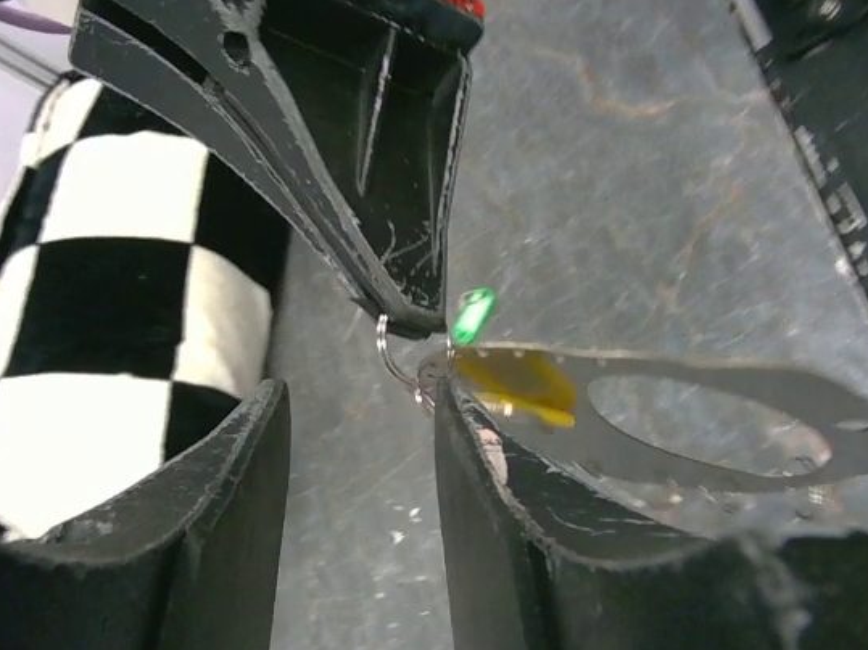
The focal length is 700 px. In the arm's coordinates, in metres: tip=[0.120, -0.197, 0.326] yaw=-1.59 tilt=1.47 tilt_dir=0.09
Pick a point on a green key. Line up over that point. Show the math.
Green key: pixel (479, 301)
Spot straight below the gripper: (847, 574)
Offset right in the image ≈ -0.196 m
Offset up in the image ≈ 0.240 m
Image right, in the arm's axes = (cos(yaw), sin(yaw)) = (cos(-1.59), sin(-1.59)) = (-0.019, -1.000)
Image up, in the arm's axes = (-sin(yaw), cos(yaw)) = (1.000, -0.019)
Move = offset right × image right + offset up × image up = -0.196 × (-0.019, -1.000) + 0.240 × (1.000, -0.019) = (0.244, 0.191) m
New position = tip + move = (0.120, -0.197) + (0.244, 0.191) = (0.364, -0.006) m
Distance to move = √(0.244² + 0.191²) = 0.310 m
Lined up before moving (within 0.02 m)? 0.310 ≥ 0.02, so no
